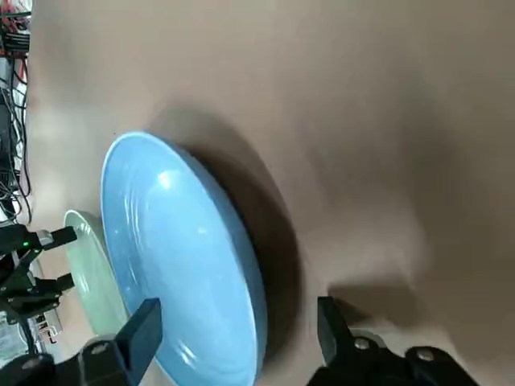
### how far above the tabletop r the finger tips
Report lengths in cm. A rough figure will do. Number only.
2

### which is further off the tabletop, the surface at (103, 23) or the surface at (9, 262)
surface at (9, 262)

